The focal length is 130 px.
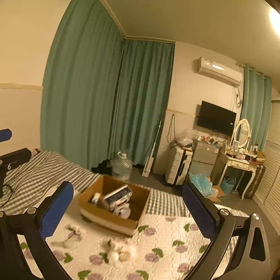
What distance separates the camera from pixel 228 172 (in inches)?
76.81

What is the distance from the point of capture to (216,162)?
6.516 ft

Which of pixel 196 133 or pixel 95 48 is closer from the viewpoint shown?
pixel 95 48

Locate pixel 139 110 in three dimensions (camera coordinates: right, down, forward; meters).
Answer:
(-0.009, -0.518, 2.272)

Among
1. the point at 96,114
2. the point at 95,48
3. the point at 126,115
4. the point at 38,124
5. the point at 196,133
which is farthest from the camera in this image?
the point at 126,115

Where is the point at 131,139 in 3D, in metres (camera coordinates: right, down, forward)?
(-0.148, -0.006, 2.373)

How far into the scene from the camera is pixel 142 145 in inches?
93.25

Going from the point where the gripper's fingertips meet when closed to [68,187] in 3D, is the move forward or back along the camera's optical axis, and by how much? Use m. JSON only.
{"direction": "back", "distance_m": 0.036}

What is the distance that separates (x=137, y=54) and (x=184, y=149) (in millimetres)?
1831

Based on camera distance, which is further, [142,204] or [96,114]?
[96,114]

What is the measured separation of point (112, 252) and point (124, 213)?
5.84 inches

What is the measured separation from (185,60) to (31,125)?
238.4cm

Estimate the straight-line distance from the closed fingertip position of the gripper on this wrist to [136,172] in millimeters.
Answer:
2205

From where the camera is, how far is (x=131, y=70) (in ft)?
7.034

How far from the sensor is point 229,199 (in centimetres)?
167.5

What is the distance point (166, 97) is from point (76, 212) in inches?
83.20

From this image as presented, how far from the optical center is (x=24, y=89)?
0.538 m

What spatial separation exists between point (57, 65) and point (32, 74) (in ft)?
1.035

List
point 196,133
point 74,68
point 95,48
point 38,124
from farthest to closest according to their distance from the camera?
point 196,133 → point 95,48 → point 74,68 → point 38,124

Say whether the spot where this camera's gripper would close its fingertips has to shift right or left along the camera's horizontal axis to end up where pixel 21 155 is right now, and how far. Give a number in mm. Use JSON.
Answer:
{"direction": "left", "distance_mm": 127}

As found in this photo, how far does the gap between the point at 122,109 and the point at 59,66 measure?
150.2 centimetres

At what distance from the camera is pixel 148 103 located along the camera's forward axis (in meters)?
2.220

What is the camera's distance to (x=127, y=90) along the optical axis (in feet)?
7.294

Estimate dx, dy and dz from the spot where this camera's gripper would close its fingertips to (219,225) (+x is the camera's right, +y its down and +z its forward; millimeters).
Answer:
(61, 11, -69)

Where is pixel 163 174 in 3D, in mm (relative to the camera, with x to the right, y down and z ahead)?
(433, 628, 2323)

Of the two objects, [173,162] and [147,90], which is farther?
[147,90]

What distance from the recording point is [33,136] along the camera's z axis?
70.1cm
